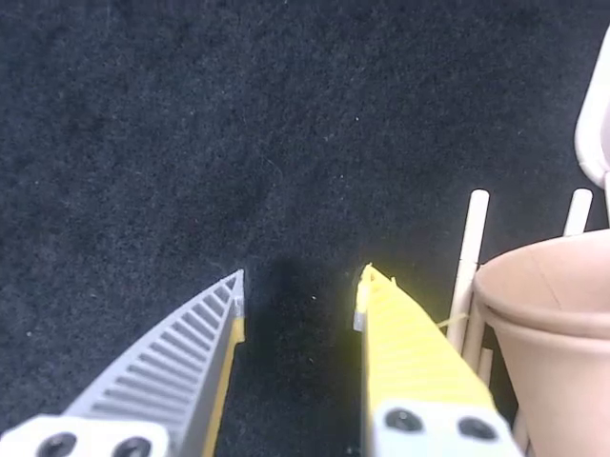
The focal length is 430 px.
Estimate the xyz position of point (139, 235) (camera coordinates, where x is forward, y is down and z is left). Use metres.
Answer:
(0.145, 0.002, 0.055)

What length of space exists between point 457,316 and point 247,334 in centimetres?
7.3

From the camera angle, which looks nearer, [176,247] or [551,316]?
[551,316]

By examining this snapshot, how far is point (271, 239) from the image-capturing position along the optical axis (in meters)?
0.149

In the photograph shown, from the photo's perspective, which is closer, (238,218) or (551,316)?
(551,316)

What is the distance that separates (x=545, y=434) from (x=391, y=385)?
6.2 cm

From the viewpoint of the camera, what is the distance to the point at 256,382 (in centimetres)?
14.7

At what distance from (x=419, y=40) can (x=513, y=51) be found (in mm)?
36

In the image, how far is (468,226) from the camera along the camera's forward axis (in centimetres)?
15.3

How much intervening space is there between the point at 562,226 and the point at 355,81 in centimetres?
9.2

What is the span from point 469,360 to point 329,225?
68 mm

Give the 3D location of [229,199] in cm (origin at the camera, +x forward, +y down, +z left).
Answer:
(14.8, -1.0, 2.6)

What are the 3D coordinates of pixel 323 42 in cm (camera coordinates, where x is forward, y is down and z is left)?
(15.3, -6.6, -0.7)

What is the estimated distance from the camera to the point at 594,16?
0.163 m

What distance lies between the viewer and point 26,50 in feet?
0.471

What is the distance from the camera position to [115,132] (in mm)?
146

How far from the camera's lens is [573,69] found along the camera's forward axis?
16.1 centimetres

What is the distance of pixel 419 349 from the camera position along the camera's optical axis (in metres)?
0.098

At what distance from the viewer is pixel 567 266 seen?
0.458 feet

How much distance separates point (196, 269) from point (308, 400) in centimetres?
5.9
